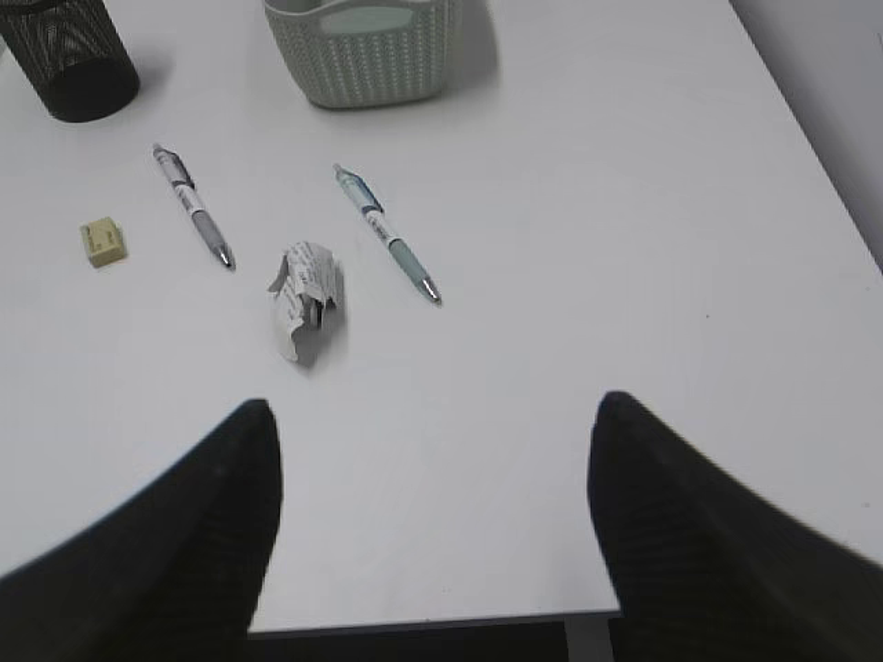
forward fingertip travel left to the yellow eraser:
34 cm
Vertical direction from the gripper's centerline to the basket at (356, 54) in wrist view:
Up
the basket at (356, 54) approach depth from the fingertips:
42 cm
